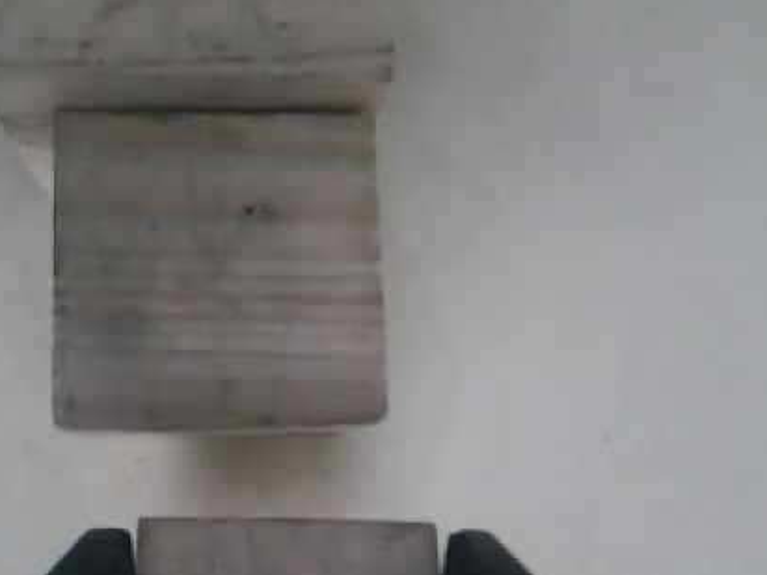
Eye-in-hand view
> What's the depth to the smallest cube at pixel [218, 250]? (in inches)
around 5.3 in
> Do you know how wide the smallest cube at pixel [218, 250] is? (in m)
around 0.048 m
